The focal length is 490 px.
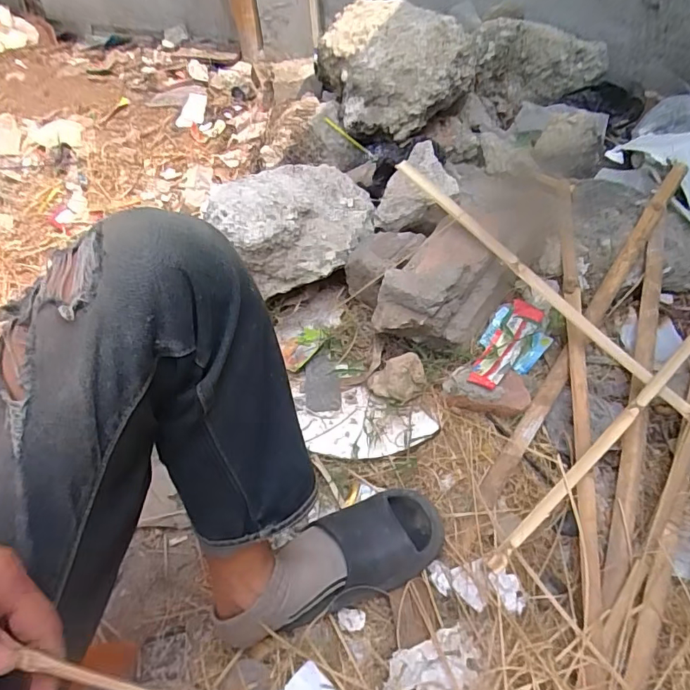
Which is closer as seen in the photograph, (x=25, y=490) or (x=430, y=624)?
(x=25, y=490)

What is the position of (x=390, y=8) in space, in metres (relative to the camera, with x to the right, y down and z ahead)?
(0.107, -0.768, 1.096)

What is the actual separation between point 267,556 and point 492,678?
0.982 feet

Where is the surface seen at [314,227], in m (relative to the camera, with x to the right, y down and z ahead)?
(-0.054, -0.218, 0.902)

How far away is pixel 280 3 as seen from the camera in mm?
1334

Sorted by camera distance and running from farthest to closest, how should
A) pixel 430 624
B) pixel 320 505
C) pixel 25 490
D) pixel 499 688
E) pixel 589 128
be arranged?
pixel 589 128, pixel 320 505, pixel 430 624, pixel 499 688, pixel 25 490

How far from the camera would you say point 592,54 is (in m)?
1.16

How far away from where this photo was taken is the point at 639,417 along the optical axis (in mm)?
698

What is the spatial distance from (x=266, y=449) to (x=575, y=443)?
488 millimetres

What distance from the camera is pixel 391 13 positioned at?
108.7 centimetres

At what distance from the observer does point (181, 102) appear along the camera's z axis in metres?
1.41

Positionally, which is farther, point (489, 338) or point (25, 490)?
point (489, 338)

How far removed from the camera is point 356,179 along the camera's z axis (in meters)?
1.09

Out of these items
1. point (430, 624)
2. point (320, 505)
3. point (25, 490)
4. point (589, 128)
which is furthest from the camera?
point (589, 128)

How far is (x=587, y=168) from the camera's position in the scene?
104.0cm

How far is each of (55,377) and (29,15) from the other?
1.90 m

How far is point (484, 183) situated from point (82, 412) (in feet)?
3.12

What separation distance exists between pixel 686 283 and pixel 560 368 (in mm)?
344

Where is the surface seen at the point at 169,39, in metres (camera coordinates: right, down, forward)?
(-0.544, -0.955, 1.533)

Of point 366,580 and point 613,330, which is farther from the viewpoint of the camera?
point 613,330

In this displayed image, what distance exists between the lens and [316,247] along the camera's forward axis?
2.885ft

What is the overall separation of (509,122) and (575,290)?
0.60m

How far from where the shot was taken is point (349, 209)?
947 mm
